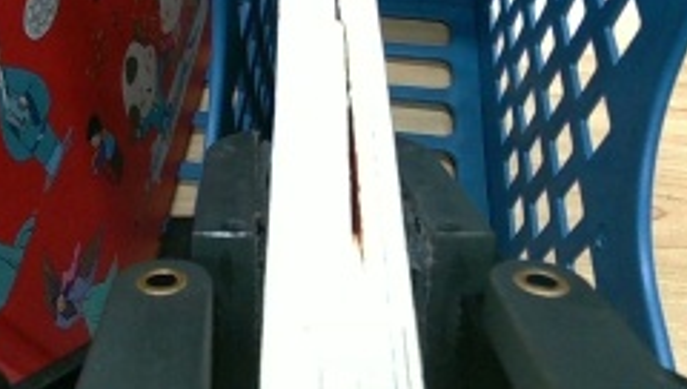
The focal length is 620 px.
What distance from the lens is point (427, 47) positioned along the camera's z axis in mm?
262

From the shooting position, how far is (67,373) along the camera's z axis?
6.8 centimetres

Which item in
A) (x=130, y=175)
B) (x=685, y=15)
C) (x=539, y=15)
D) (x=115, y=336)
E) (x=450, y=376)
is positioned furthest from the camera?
(x=539, y=15)

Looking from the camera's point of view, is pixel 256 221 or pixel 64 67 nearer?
pixel 256 221

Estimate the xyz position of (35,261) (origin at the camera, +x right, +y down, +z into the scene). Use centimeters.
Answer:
(-6.7, 1.5, 12.8)

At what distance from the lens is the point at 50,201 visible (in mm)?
132

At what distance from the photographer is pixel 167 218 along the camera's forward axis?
211mm

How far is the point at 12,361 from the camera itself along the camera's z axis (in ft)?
0.405

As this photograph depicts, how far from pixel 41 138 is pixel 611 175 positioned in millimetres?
120

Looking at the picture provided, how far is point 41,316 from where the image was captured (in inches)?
5.20

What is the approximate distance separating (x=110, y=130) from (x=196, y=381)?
0.390ft

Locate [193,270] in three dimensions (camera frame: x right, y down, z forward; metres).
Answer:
(-0.018, 0.009, 0.072)

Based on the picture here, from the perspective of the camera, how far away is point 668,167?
9.71 inches

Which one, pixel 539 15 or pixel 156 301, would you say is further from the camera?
pixel 539 15

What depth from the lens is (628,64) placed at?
0.132 m

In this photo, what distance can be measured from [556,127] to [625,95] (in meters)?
0.036

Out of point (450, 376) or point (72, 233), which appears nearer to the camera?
point (450, 376)

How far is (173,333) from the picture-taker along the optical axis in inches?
2.45

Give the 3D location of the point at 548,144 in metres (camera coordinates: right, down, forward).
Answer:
(0.054, -0.014, 0.174)

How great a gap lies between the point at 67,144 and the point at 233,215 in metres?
0.079

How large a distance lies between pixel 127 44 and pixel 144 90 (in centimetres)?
1.9

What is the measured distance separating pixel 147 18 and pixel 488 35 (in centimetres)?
13.4

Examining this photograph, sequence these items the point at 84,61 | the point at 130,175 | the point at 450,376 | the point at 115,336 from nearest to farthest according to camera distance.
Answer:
the point at 115,336
the point at 450,376
the point at 84,61
the point at 130,175
